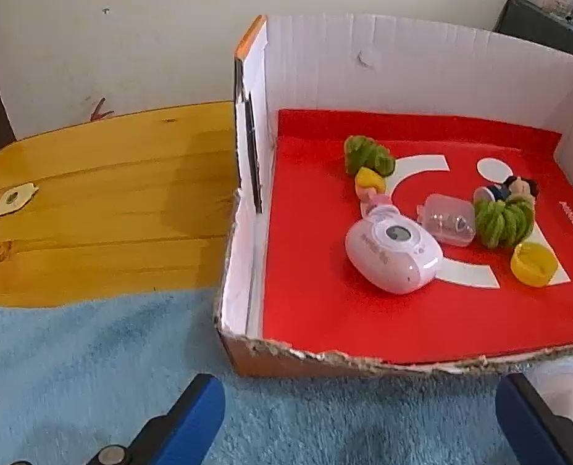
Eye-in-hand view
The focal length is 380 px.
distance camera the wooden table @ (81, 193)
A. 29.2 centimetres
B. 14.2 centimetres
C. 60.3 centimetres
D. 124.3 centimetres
A. 29.2 centimetres
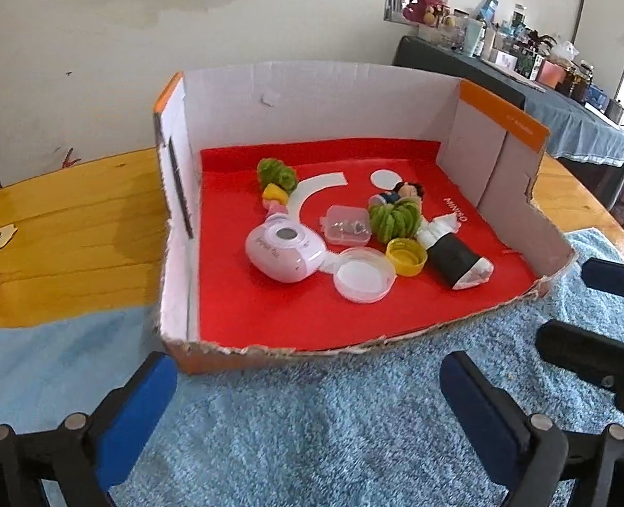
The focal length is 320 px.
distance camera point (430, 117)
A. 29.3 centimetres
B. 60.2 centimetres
A. 29.3 centimetres
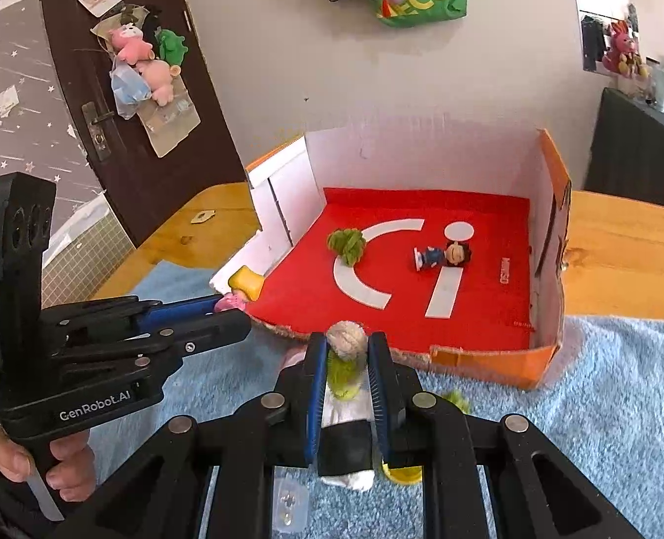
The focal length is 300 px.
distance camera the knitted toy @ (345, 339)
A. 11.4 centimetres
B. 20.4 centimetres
A. 11.4 centimetres
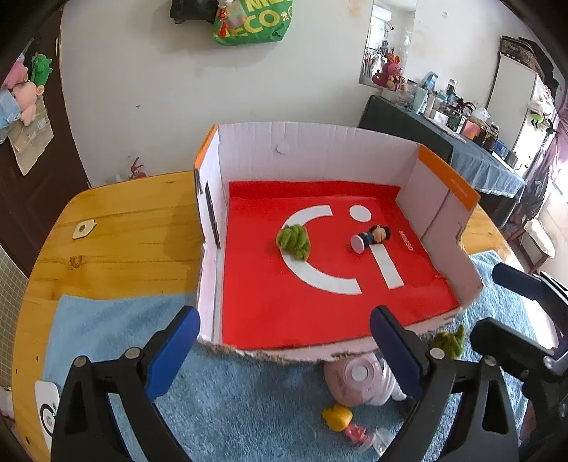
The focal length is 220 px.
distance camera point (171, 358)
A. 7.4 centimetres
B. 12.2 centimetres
A. 7.4 centimetres
